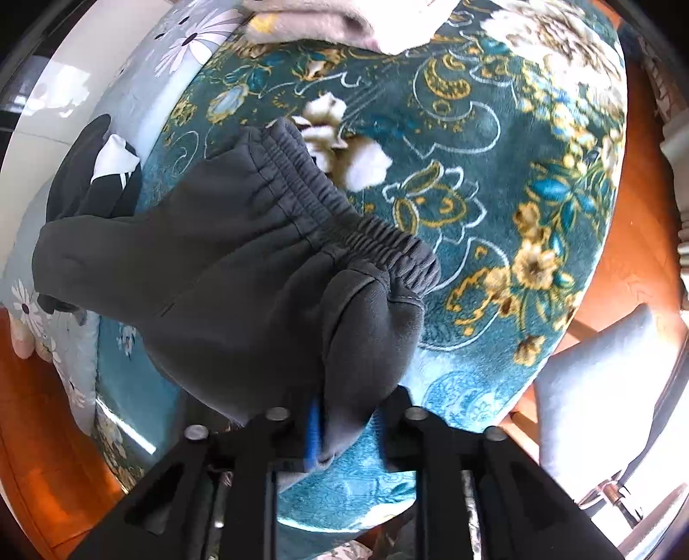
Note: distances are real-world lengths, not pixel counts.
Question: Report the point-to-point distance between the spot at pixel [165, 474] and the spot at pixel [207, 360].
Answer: 0.153 m.

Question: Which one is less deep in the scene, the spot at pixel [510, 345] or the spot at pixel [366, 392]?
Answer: The spot at pixel [366, 392].

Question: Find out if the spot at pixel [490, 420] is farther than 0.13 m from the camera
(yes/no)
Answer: Yes.

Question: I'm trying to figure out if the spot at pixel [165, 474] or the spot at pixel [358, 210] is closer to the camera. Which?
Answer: The spot at pixel [165, 474].

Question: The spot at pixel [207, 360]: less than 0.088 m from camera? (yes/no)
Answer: No.

